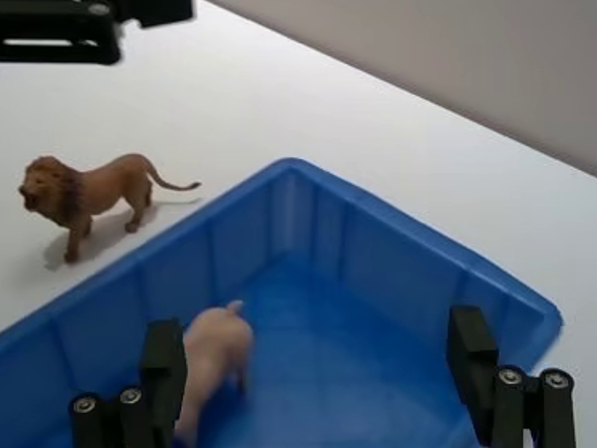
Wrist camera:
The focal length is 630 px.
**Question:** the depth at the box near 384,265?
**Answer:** Close to 35.7 centimeters.

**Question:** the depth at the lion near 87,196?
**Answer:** Close to 38.3 centimeters.

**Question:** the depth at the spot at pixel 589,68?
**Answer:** Close to 46.0 centimeters.

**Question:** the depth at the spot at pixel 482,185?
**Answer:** Close to 47.8 centimeters.

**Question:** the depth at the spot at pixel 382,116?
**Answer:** Close to 54.0 centimeters.

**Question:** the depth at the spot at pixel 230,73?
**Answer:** Close to 58.4 centimeters.

